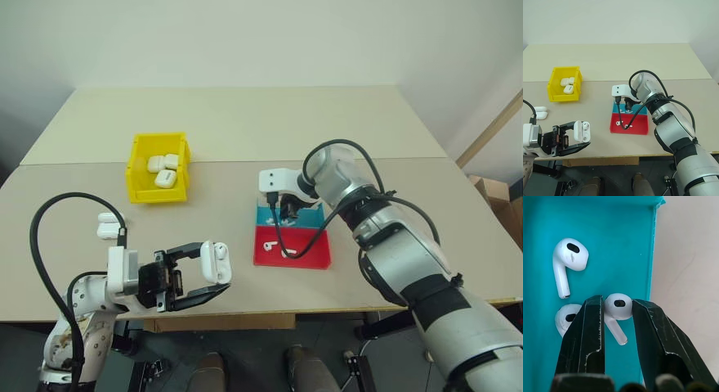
The range from the camera to the earbud at pixel 618,307 is 4.0in.
Looking through the camera, the surface at 609,329 is about 4.3in away.
From the lens, the surface at 534,230 is about 3.7in away.
